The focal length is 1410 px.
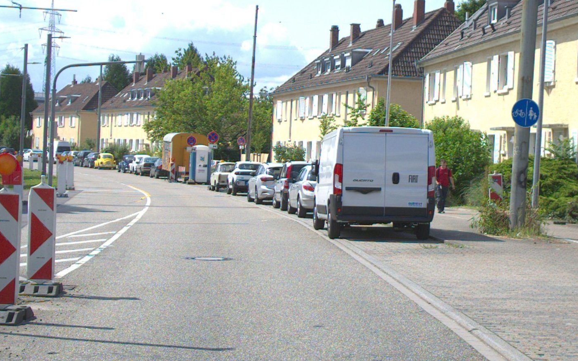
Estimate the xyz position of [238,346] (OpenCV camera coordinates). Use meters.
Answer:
(-0.42, 1.35, 11.57)

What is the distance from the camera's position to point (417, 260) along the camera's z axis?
72.6 ft

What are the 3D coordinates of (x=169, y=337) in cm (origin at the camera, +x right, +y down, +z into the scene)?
(-102, 134, 1205)

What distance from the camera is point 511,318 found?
14.4m

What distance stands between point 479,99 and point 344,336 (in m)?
45.6

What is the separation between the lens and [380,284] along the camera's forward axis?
17.9 meters

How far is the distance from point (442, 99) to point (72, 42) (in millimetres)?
52473

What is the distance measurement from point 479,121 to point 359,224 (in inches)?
1167

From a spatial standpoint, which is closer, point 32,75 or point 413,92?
point 32,75

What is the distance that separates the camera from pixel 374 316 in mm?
14191

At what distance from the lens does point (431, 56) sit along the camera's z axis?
253 feet

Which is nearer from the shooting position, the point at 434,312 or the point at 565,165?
the point at 434,312

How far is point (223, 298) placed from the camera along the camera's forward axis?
51.2 ft

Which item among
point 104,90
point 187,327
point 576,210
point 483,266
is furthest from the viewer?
point 576,210

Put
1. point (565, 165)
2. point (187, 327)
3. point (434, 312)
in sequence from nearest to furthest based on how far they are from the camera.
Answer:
1. point (187, 327)
2. point (434, 312)
3. point (565, 165)

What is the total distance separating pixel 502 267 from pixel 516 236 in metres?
7.61

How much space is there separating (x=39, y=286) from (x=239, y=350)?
474 centimetres

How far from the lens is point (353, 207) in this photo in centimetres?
2717

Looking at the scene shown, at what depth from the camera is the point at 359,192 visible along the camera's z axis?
27361mm

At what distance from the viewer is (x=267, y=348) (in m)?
11.6

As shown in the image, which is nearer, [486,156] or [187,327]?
[187,327]

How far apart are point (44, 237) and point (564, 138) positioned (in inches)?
1281

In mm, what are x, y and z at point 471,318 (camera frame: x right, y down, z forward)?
(1836, 1373, 14147)
